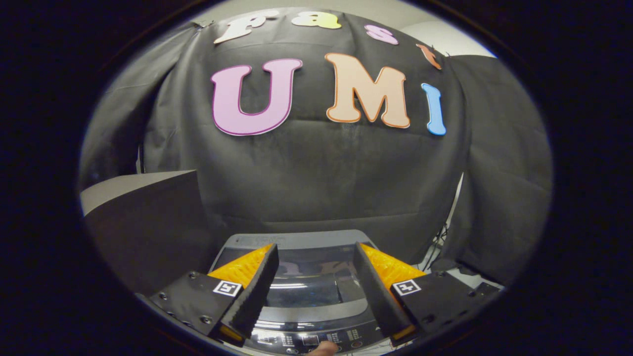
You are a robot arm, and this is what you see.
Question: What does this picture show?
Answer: A fisheye view from a gripper shows its two jaws in front of a dark appliance with a control panel, with colorful letters on a black cloth backdrop behind it.

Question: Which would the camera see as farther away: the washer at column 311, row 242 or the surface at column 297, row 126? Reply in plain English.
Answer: For the washer at column 311, row 242 versus the surface at column 297, row 126, the deeper object is the surface at column 297, row 126.

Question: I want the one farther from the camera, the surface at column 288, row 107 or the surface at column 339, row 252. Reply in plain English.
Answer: Between the surface at column 288, row 107 and the surface at column 339, row 252, the object deeper in the scene is the surface at column 288, row 107.

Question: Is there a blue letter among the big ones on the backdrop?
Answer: Yes, the letter I is blue.

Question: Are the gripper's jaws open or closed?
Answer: The jaws are open.

